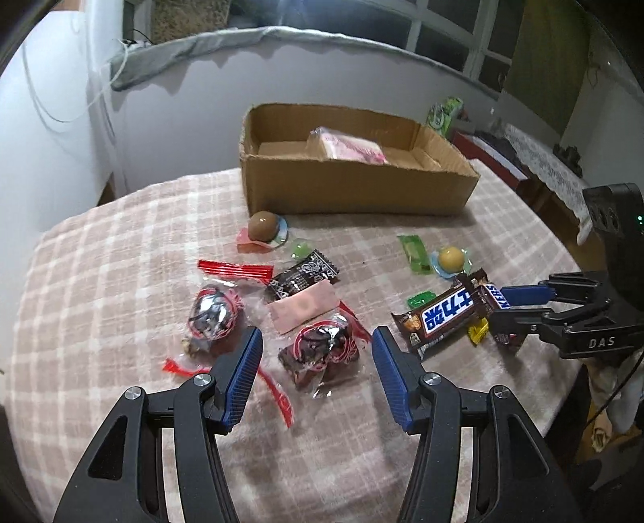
gripper opening for the brown ball located at (262, 224): 26 millimetres.
depth reading for the cardboard box: 208 millimetres.
the brown ball located at (262, 224) depth value: 203 millimetres.
